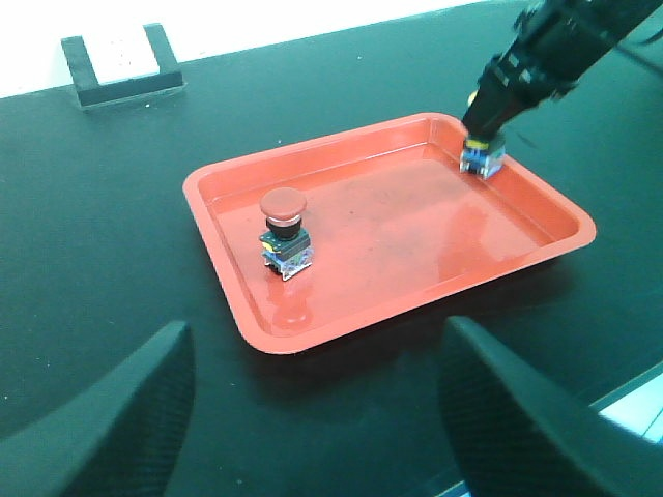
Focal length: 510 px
Is it the case that pixel (285, 217) lies farther from the camera than pixel (355, 135)?
No
If I'm looking through this camera, how far away is pixel (133, 220)?
The camera is 531mm from pixel (133, 220).
Give me the depth of pixel (550, 47).
Roughly 407mm.
Estimate the distance between the camera and pixel (543, 276).
It's 457mm away.
Tell me the distance from the viewpoint to pixel (485, 231).
It's about 501mm away.
Quick check: how far is pixel (355, 135) from pixel (133, 220)?
Roughly 262mm.
How far apart are pixel (285, 217) and pixel (591, 475) in real space, point to point?
They're about 358mm apart.
